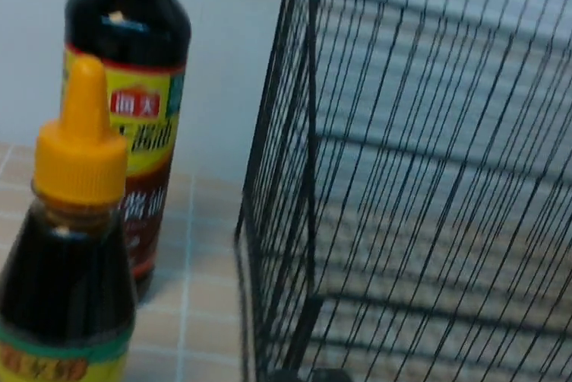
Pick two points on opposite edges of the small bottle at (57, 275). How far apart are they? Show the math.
Actual size: about 4.6 cm
Edges: (5, 265), (132, 290)
Size in the image = sqrt((132 - 5)^2 + (290 - 265)^2) = 129 px
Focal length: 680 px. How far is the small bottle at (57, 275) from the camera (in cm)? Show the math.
Depth = focal length * actual size / size in the image = 680 * 4.6 / 129 = 24.2 cm
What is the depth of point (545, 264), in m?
0.640
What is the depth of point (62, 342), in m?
0.251
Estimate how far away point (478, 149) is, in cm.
60.9
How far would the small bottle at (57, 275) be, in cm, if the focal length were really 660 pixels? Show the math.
Depth = focal length * actual size / size in the image = 660 * 4.6 / 129 = 23.5 cm
